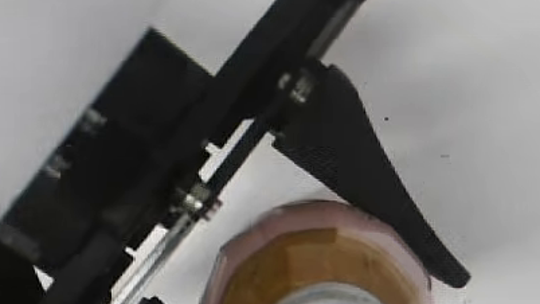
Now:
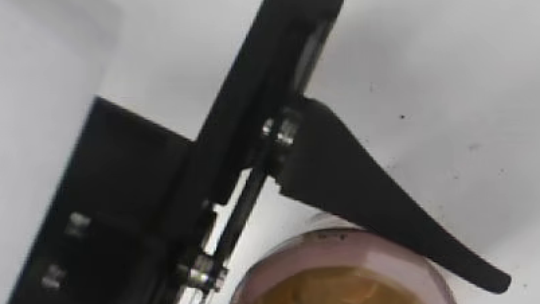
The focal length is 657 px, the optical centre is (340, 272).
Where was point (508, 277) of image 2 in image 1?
[467, 275]
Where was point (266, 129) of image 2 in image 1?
[282, 83]
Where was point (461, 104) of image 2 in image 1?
[445, 120]
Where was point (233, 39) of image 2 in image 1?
[245, 3]
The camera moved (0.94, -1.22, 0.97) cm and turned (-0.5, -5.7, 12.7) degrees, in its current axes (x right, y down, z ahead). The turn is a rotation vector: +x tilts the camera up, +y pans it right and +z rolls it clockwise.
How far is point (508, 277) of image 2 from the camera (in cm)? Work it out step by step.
In image 1: (467, 275)
Lens distortion: small
With the camera's turn undone = (467, 275) rotated by (0.5, 5.7, -12.7) degrees = (533, 233)
Disparity in y = 233 − 277 = -44 px
Pixels from centre = 233 − 272 = -39 px
Depth = (focal length × move down − pixels from centre × move ahead) / disparity = (657 × (-1.22) − (-39) × 0.97) / (-44) = (-801.54 − (-37.83)) / (-44) = -763.71 / (-44) = 17.4 cm
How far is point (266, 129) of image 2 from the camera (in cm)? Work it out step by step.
In image 1: (282, 83)
Lens distortion: small
With the camera's turn undone = (282, 83) rotated by (0.5, 5.7, -12.7) degrees = (306, 88)
Disparity in y = 88 − 129 = -41 px
Pixels from centre = 88 − 272 = -184 px
Depth = (focal length × move down − pixels from centre × move ahead) / disparity = (657 × (-1.22) − (-184) × 0.97) / (-41) = (-801.54 − (-178.48)) / (-41) = -623.06 / (-41) = 15.2 cm
